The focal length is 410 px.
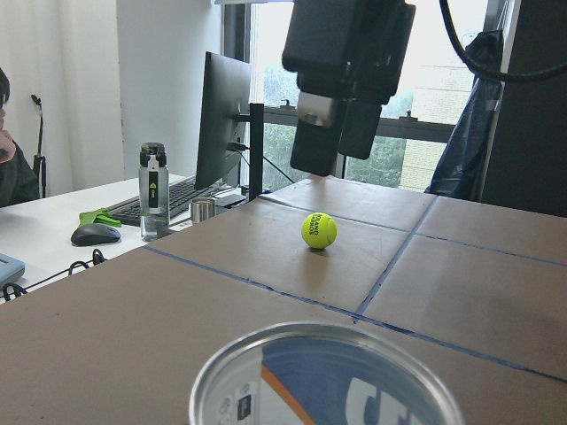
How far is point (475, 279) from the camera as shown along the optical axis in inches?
28.00

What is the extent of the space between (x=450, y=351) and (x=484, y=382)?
0.056 metres

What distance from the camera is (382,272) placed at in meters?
0.712

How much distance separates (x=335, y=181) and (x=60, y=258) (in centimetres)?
85.5

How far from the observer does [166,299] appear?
57.3cm

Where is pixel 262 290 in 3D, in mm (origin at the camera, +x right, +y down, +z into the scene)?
(-32, 114, 619)

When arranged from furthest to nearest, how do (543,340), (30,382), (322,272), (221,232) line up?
(221,232), (322,272), (543,340), (30,382)

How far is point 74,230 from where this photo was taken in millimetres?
1080

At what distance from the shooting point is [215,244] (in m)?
0.778

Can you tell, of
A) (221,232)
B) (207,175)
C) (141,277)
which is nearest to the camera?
(141,277)

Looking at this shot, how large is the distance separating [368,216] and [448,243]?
0.702 feet

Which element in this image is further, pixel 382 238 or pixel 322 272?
pixel 382 238

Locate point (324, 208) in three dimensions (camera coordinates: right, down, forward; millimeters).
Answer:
(106, -17, 1070)

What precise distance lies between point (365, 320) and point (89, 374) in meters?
0.341

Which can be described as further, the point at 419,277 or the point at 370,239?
the point at 370,239

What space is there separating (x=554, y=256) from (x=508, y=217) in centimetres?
26.8

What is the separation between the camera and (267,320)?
53.9 cm

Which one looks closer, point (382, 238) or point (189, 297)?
point (189, 297)

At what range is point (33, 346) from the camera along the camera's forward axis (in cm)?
45.4

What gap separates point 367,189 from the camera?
1312mm

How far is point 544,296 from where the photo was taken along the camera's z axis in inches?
26.21

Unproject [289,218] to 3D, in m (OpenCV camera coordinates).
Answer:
(0.013, 0.008, 0.965)

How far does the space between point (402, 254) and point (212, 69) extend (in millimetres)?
624
